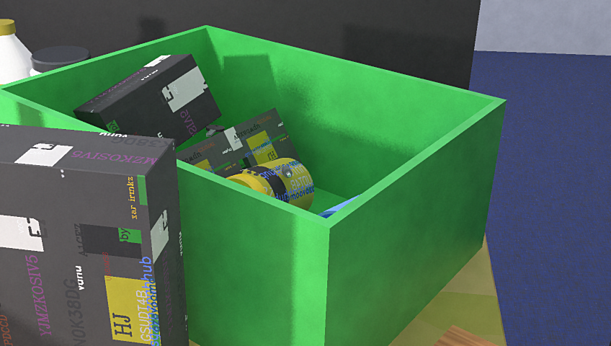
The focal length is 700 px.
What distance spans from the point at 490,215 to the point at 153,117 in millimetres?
1771

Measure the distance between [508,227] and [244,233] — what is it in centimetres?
187.4

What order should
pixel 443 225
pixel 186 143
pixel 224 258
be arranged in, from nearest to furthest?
pixel 224 258 < pixel 443 225 < pixel 186 143

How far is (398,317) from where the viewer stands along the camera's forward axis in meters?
0.612

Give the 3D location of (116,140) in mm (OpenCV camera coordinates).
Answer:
(-130, -22, 481)

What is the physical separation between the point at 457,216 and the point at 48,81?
0.431 m

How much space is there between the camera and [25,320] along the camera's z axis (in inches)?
20.02

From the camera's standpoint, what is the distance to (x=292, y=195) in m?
0.702

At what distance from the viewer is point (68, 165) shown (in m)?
0.446

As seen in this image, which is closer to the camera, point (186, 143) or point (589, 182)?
point (186, 143)

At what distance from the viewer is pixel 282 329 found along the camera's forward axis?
0.529m

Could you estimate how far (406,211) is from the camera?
557 mm

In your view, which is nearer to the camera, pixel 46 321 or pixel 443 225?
pixel 46 321

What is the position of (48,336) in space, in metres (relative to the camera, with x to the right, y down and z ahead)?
(-0.189, 0.120, 0.513)

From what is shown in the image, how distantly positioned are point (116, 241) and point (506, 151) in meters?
2.479

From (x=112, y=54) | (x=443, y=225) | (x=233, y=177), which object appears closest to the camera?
(x=443, y=225)

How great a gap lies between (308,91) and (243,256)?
0.329 m

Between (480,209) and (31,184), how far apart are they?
44.0 centimetres

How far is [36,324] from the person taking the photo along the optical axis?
20.03 inches

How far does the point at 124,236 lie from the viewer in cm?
46.0

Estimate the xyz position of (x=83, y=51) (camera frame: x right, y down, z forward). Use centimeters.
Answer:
(-27.2, -14.9, 85.6)

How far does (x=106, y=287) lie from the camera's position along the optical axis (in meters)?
0.482

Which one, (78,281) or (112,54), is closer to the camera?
(78,281)
